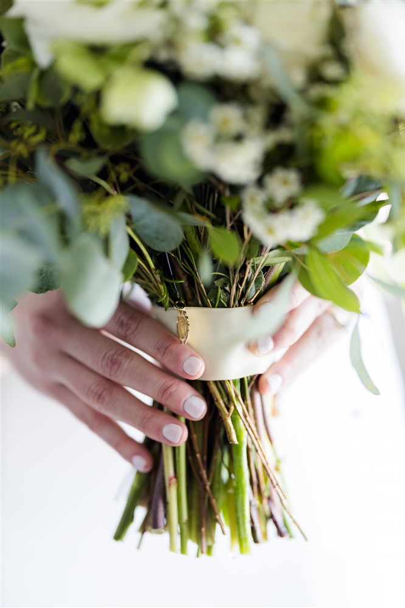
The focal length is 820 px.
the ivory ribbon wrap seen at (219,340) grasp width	4.3 centimetres
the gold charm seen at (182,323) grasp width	0.6 centimetres
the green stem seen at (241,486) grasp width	0.8 centimetres
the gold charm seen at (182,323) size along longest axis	2.2 centimetres
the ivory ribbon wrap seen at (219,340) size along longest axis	6.6 centimetres
